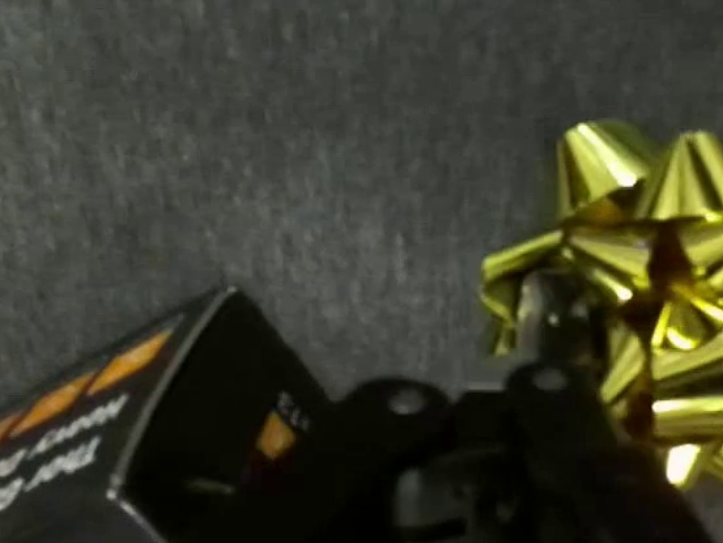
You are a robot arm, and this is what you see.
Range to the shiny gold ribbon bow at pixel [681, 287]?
approximately 0.148 m
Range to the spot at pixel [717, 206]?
approximately 0.146 m
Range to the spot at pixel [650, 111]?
approximately 0.151 m
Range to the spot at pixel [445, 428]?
approximately 0.121 m
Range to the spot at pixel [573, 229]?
approximately 0.155 m
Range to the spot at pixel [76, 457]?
approximately 0.143 m
